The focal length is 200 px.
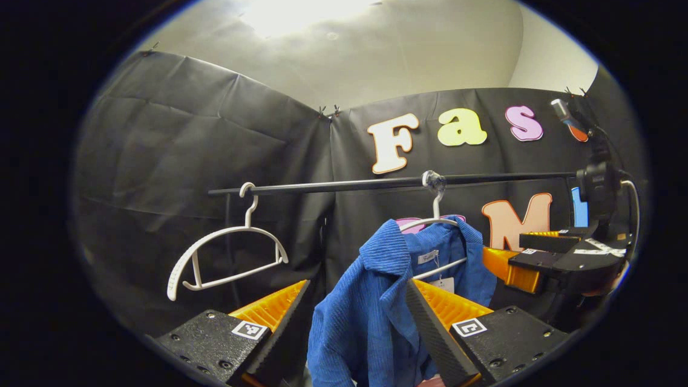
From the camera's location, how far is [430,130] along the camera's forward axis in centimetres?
80.6

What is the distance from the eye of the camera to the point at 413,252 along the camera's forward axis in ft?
0.94

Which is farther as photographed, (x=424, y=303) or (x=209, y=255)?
(x=209, y=255)

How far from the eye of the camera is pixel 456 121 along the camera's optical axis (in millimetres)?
744

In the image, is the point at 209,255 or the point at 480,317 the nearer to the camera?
the point at 480,317

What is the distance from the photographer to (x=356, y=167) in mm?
964

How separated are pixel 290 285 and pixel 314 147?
776 millimetres

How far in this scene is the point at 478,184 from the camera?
25.89 inches

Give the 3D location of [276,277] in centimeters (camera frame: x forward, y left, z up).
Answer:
(68.6, 27.8, -38.7)

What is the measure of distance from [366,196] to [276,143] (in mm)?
496

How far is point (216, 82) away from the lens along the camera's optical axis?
1.723ft

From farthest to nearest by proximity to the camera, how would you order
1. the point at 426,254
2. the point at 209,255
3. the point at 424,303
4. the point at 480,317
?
the point at 209,255 > the point at 426,254 > the point at 424,303 > the point at 480,317

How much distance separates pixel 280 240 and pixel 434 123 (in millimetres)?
924

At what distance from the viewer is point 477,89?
0.70 m

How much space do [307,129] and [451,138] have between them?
72.3 cm

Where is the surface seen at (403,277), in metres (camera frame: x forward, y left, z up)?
(0.187, -0.064, -0.105)

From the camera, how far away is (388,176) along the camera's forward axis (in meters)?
0.87
